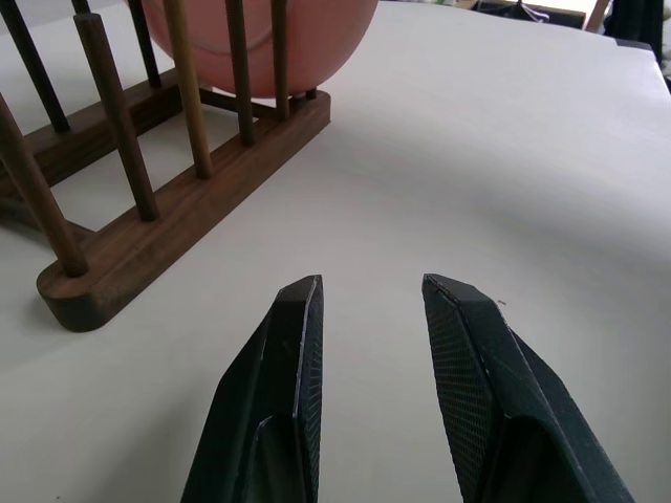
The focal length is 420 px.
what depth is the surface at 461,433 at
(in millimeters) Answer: 71 millimeters
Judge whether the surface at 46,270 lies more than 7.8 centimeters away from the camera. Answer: Yes
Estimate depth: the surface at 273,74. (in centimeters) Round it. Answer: 24 centimeters
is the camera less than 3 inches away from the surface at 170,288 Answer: No
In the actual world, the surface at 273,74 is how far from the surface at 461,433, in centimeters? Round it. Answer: 23 centimeters
